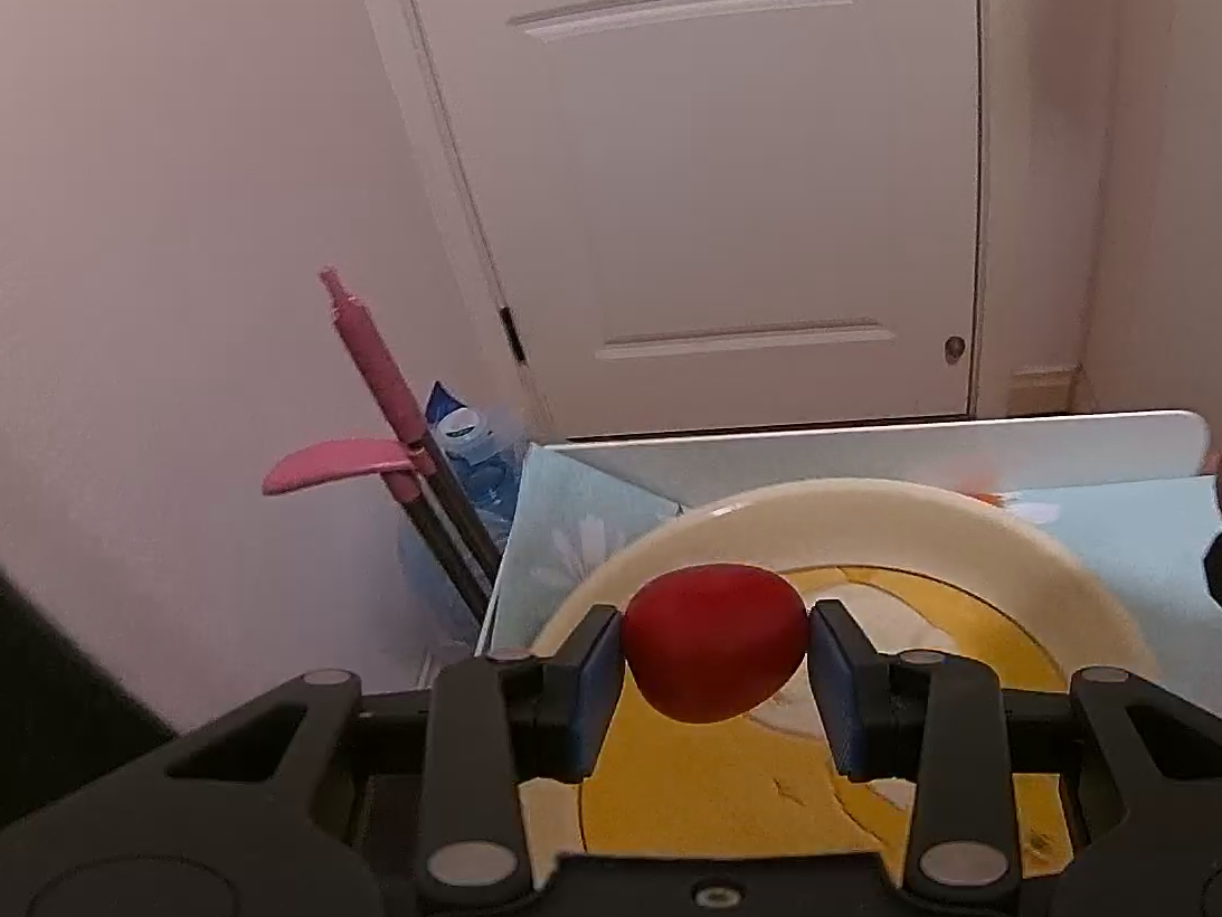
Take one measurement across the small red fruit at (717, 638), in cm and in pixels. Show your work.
True size ≈ 2.8 cm
Edges: (693, 566), (743, 714)
Size in the image = √((743 - 693)² + (714 - 566)²) = 156 px
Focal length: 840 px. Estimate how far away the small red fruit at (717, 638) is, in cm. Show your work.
Depth = focal length × true size / size in the image = 840 × 2.8 / 156 = 15.1 cm
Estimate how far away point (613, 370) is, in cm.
143.7
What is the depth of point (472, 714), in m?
0.088
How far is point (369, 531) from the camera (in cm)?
101.2
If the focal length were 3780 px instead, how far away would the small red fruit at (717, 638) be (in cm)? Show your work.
Depth = focal length × true size / size in the image = 3780 × 2.8 / 156 = 67.8 cm
